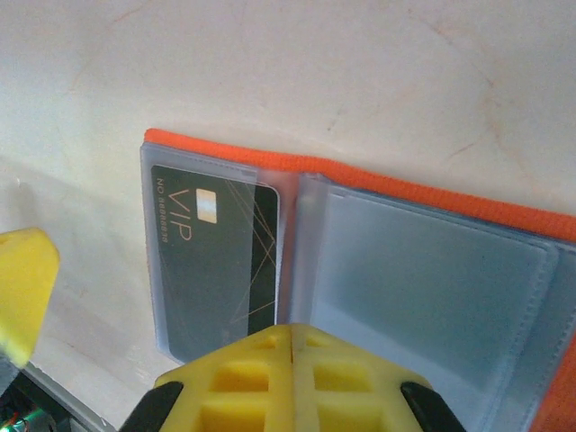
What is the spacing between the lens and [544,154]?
0.08m

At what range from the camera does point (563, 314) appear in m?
0.08

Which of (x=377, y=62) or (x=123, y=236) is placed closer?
(x=377, y=62)

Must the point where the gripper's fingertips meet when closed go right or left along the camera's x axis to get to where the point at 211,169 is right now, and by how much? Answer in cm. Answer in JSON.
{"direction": "left", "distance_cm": 2.7}

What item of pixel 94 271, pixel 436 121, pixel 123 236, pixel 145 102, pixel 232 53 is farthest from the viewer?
pixel 94 271

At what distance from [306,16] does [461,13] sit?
3.8 centimetres

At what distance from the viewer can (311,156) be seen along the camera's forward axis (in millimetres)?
105

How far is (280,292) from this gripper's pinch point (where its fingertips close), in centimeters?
2.9

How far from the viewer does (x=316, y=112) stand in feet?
0.33

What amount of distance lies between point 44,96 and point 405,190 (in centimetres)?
16.8

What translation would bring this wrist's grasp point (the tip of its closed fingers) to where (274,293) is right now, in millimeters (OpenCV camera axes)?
(-6, -7, 29)

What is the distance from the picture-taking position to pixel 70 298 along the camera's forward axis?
21.4 cm

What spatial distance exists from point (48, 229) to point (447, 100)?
0.704 ft

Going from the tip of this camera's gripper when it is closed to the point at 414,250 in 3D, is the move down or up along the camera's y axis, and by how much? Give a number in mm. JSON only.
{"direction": "up", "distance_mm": 24}

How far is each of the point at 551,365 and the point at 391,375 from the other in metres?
0.05

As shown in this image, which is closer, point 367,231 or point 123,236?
point 367,231

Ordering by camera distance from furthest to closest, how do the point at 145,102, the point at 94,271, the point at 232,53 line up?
1. the point at 94,271
2. the point at 145,102
3. the point at 232,53

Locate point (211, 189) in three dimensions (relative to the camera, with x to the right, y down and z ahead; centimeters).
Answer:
(-2.6, -0.9, 12.4)

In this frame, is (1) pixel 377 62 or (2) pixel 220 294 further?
(2) pixel 220 294

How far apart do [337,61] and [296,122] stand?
2.0 cm

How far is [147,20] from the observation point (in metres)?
0.12

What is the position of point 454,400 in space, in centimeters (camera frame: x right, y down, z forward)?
(4.9, 5.4, 10.3)

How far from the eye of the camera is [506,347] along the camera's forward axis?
0.298 feet

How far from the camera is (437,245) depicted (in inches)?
3.65

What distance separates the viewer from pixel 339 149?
101 mm

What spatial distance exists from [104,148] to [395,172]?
12.4 centimetres

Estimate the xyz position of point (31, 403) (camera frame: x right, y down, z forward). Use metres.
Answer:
(-0.207, 0.153, 0.286)
